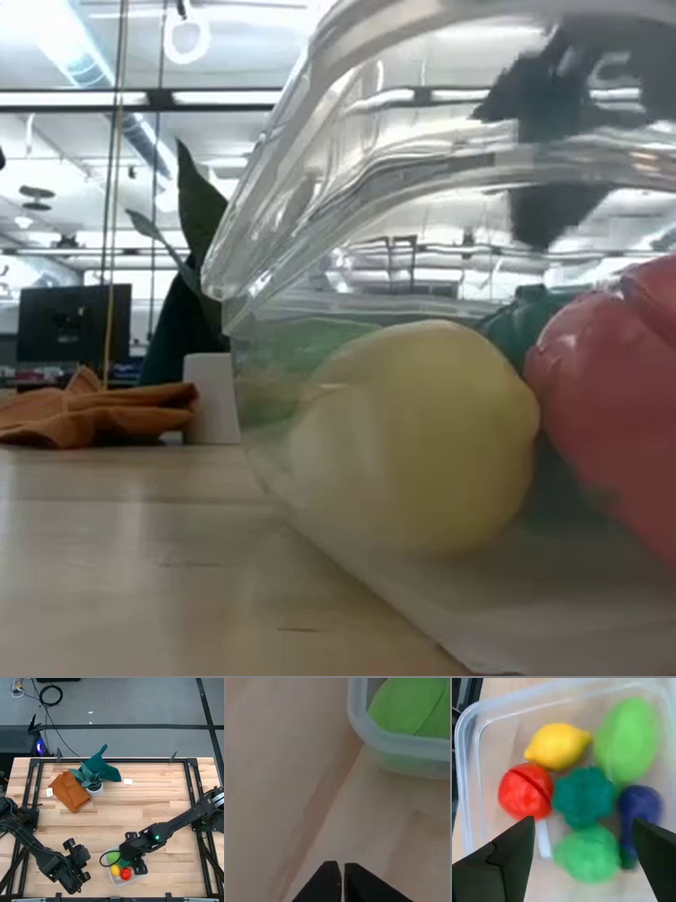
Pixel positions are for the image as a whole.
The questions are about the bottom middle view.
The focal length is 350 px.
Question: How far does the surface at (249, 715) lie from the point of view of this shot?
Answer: Depth: 24.9 cm.

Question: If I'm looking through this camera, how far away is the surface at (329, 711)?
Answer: 25.2 cm or so.

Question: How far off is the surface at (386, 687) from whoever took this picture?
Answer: The depth is 19.9 cm.

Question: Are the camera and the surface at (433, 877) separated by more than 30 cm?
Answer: No.

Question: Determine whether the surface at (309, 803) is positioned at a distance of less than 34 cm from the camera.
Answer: Yes.

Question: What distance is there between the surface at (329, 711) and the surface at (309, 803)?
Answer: Around 7.0 cm.

